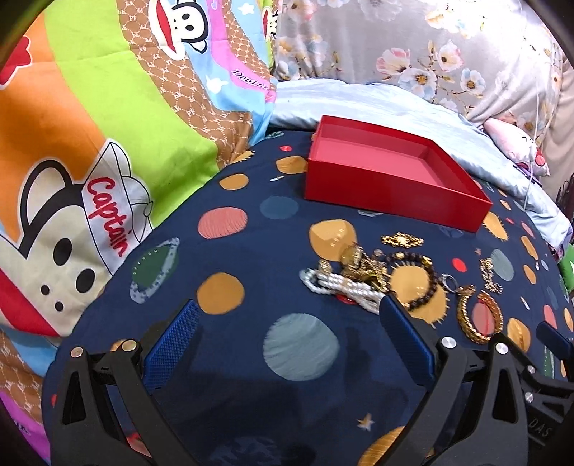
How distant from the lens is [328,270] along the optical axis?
164mm

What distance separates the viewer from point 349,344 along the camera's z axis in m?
0.129

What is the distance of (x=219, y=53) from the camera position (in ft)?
1.330

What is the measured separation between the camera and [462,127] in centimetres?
75.4

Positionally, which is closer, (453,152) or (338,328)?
(338,328)

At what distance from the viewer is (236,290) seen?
15.5cm

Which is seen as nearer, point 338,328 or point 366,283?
point 338,328

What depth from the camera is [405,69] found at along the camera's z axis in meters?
0.783

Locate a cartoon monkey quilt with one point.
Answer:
(90, 143)

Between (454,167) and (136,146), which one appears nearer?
(136,146)

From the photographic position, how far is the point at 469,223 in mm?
210

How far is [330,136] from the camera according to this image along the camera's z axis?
0.404 m

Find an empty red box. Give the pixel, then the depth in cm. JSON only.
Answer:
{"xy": [391, 180], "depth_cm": 20.6}

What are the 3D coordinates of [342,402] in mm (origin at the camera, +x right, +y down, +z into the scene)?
(32, 100, 99)

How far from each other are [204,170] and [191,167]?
31mm

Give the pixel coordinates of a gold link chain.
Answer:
(490, 273)

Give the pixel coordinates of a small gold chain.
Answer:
[401,239]

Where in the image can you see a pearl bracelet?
[344,284]

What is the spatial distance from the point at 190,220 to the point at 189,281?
0.252 ft

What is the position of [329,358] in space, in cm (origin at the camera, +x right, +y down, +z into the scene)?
(2.7, 7.9, 12.1)

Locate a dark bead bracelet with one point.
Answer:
(426, 277)

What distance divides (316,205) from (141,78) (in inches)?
11.58

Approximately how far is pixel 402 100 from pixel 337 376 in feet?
3.803
